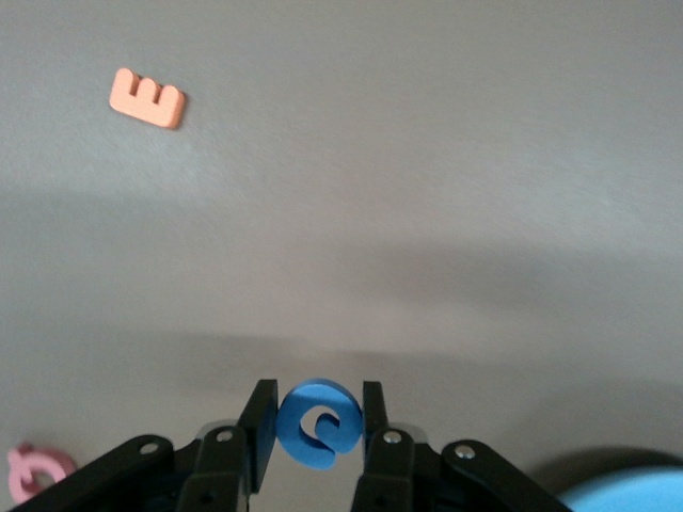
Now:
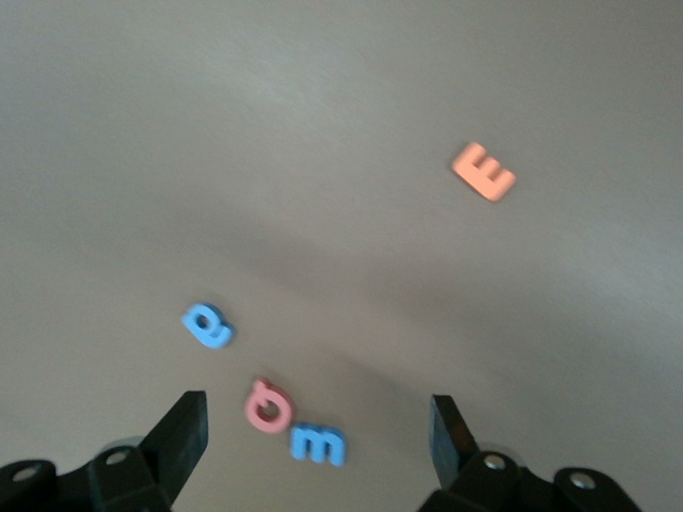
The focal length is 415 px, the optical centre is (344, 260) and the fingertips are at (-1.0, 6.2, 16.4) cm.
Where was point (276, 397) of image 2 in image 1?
[40, 459]
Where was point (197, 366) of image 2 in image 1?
out of view
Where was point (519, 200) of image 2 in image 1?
[201, 118]
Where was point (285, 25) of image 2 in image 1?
out of view
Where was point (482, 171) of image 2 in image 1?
[143, 97]
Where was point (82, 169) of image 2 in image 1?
out of view
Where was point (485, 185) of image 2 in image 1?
[152, 111]
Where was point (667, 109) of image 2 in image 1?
out of view
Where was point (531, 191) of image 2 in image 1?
[211, 102]
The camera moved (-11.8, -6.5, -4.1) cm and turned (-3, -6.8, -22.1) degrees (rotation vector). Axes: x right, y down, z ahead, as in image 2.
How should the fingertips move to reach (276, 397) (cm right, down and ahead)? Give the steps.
In image 1: (40, 459)
Lens distortion: small
Corrected for the turn = (40, 459) rotated by (3, 6.8, 22.1) degrees = (71, 312)
Shift in x = 71 - 276 = -205 px
Pixels from centre = 71 - 344 = -273 px
Depth = (focal length * move right - pixels from centre * move ahead) / shift = (415 * (-11.8) - (-273) * (-4.1)) / (-205) = (-4897 - 1119.3) / (-205) = -6016.3 / (-205) = 29.3 cm
Right of the camera = (x - centre x) * depth / focal length = (276 - 344) * 29.3 / 415 = -4.8 cm
Down from the camera = (y - centre y) * depth / focal length = (397 - 260) * 29.3 / 415 = 9.7 cm
Offset = (right, down, depth) - fingertips = (-4.8, 9.7, 29.3) - (-1.0, 6.2, 16.4) = (-3.8, 3.5, 12.9) cm
Would the fingertips close on that exact spot? no
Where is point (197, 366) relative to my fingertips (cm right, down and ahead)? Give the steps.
In image 1: out of view, so can't triangulate
Depth by eye: about 30.3 cm
Right of the camera = (x - centre x) * depth / focal length = (197 - 344) * 30.3 / 415 = -10.7 cm
Down from the camera = (y - centre y) * depth / focal length = (366 - 260) * 30.3 / 415 = 7.7 cm
Offset = (right, down, depth) - fingertips = (-10.7, 7.7, 30.3) - (-1.0, 6.2, 16.4) = (-9.7, 1.5, 13.9) cm
Would the fingertips close on that exact spot? no
